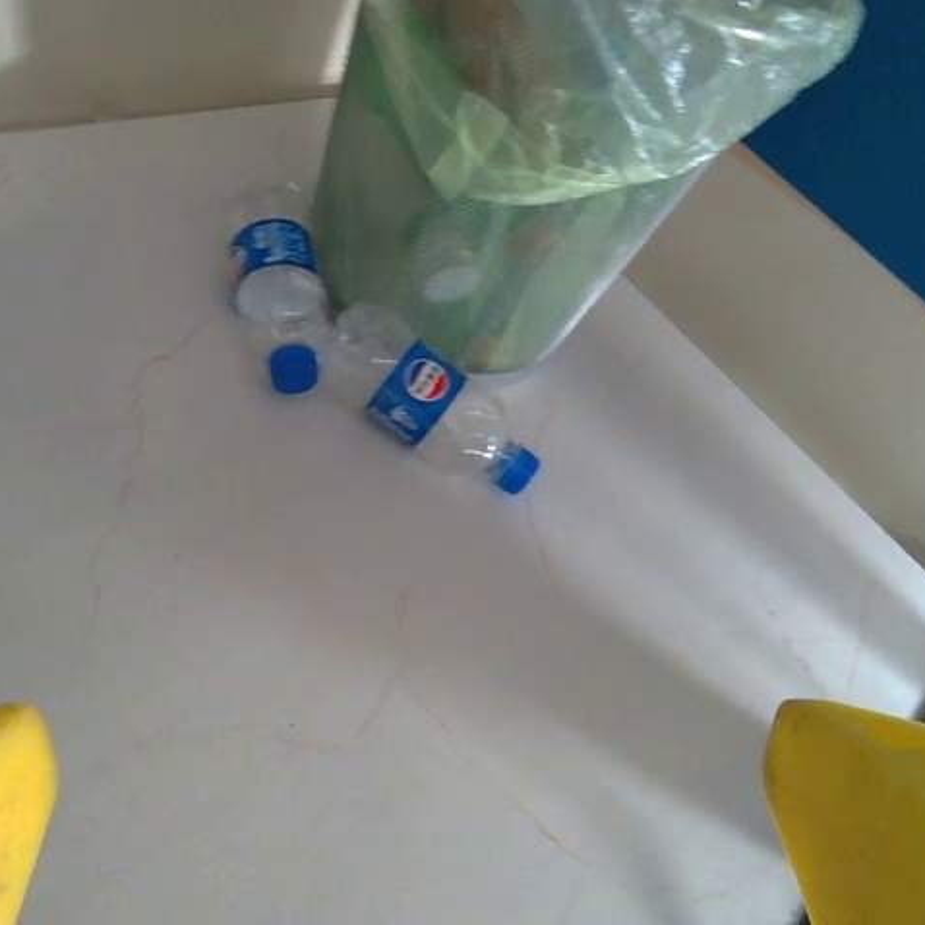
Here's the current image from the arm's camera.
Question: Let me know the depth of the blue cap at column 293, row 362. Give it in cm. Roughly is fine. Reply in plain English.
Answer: From the viewpoint of this photo, the blue cap at column 293, row 362 is 47 centimeters away.

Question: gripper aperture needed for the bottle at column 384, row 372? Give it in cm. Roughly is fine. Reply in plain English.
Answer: Width-wise, the bottle at column 384, row 372 comes in at 5 centimeters.

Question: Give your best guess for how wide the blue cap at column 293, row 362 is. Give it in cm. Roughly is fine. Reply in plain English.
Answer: Measured across, the blue cap at column 293, row 362 comes to 3 centimeters.

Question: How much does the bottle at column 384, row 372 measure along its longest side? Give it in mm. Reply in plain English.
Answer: The real-world length of the bottle at column 384, row 372 comes to approximately 154 millimeters.

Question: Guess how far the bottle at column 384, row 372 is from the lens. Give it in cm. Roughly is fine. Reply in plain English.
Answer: In this image, the depth of the bottle at column 384, row 372 is roughly 46 centimeters.

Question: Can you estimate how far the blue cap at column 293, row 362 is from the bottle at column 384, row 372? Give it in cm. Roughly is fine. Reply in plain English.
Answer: The Euclidean distance from the bottle at column 384, row 372 to the blue cap at column 293, row 362 measures 6 centimeters.

